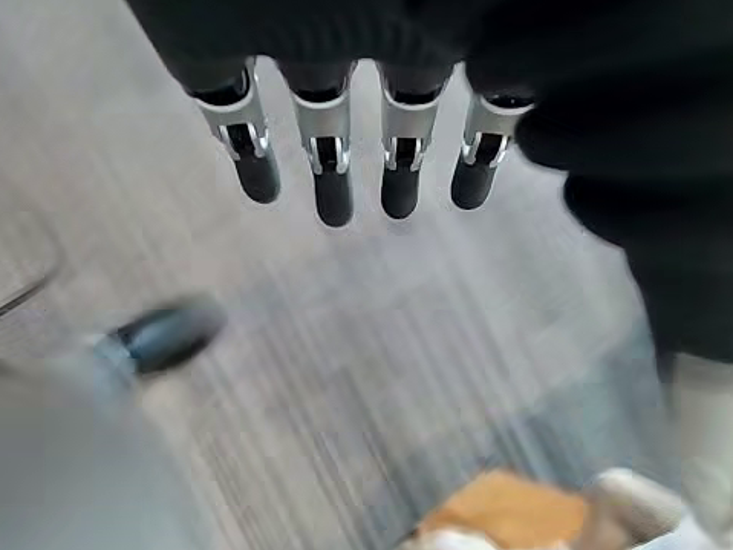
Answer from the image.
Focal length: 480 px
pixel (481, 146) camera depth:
5.9 inches
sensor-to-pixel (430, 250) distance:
26.4 inches
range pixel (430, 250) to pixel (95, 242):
16.4 inches
